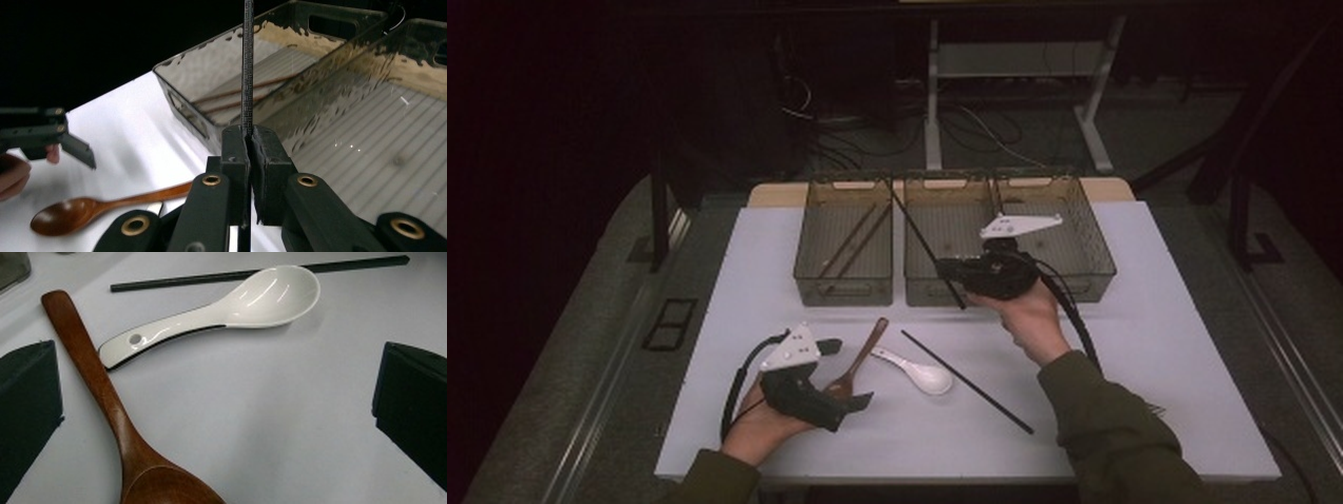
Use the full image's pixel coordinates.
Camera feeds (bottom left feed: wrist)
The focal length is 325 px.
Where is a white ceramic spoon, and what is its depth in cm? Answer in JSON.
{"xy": [245, 301], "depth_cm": 19.5}
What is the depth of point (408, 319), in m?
0.22
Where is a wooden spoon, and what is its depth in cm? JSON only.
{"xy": [118, 413], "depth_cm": 13.6}
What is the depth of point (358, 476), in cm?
14.1
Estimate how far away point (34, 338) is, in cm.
17.2
